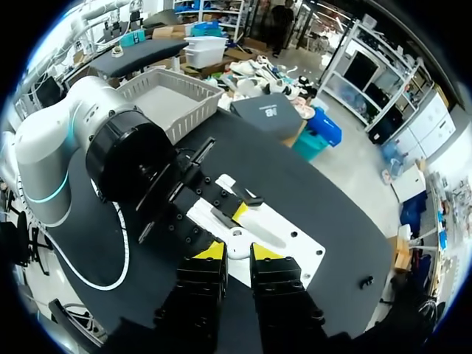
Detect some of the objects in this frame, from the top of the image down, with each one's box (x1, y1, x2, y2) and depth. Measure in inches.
- white plastic bin: [184, 46, 225, 69]; 44.1 in
- cardboard box: [225, 48, 257, 60]; 70.9 in
- gray plastic crate: [117, 68, 223, 145]; 17.0 in
- dark gray shoebox: [230, 93, 302, 140]; 25.8 in
- blue plastic bin: [308, 107, 342, 147]; 42.1 in
- blue plastic bin: [292, 129, 329, 161]; 43.4 in

